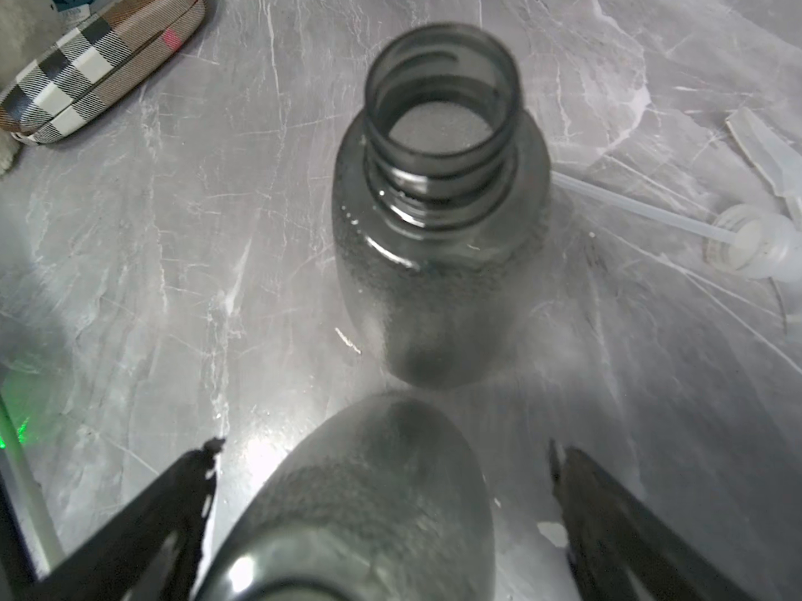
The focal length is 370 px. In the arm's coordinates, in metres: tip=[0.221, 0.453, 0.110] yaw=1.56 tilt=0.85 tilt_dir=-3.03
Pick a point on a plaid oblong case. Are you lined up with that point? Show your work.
Plaid oblong case: at (104, 57)
Spot straight below the gripper: (400, 445)
Offset right in the picture ≈ -0.190 m
Offset up in the picture ≈ 0.219 m
Picture right, in the arm's axes = (cos(yaw), sin(yaw)) = (cos(1.56), sin(1.56)) = (0.011, 1.000)
Picture up, in the arm's axes = (-sin(yaw), cos(yaw)) = (-1.000, 0.011)
Move = offset right × picture right + offset up × picture up = -0.190 × (0.011, 1.000) + 0.219 × (-1.000, 0.011) = (-0.221, -0.188) m
Target = tip + move = (0.221, 0.453) + (-0.221, -0.188) = (0.000, 0.265) m
Distance to move = √((-0.221)² + (-0.188)²) = 0.290 m
Lined up (within 0.02 m)? 0.290 ≥ 0.02, so no
